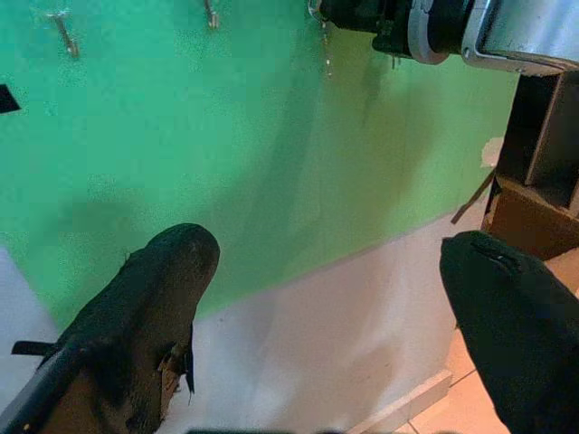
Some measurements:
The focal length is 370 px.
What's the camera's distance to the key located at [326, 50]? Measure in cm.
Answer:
33.1 centimetres
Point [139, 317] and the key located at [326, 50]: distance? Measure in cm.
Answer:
32.1 centimetres
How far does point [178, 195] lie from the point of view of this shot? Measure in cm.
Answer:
32.9 centimetres
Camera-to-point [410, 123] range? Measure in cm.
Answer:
42.4 centimetres
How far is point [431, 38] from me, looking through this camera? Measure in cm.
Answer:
23.7 centimetres
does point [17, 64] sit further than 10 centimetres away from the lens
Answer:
Yes
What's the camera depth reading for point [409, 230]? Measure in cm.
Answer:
52.3 centimetres
